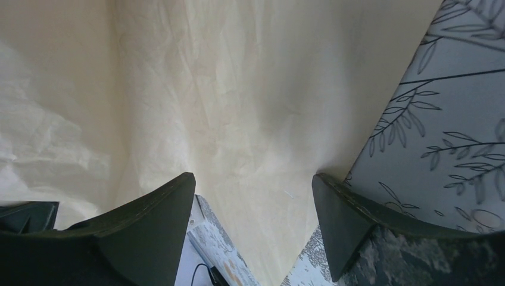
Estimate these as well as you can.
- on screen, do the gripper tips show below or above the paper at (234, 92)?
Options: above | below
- below
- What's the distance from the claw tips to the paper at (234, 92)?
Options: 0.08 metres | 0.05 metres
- 0.08 metres
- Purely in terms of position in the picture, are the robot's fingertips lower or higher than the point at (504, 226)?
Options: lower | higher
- higher
